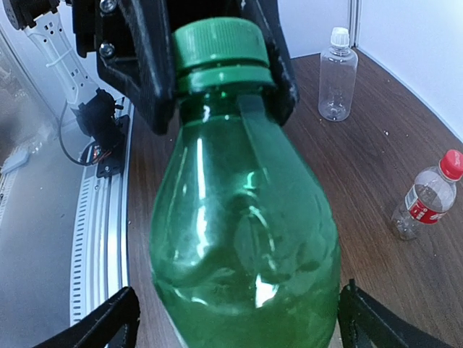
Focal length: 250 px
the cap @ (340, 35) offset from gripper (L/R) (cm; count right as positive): 17
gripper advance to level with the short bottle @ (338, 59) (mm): 345
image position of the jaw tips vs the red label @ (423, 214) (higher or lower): lower
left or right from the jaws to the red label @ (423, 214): right
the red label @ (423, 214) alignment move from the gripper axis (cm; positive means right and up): [23, -5]
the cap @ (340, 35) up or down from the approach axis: up
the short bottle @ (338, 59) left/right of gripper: right
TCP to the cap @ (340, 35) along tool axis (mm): 334
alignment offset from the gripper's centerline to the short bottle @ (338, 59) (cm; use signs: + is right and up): [17, 12]
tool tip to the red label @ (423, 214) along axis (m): 0.13
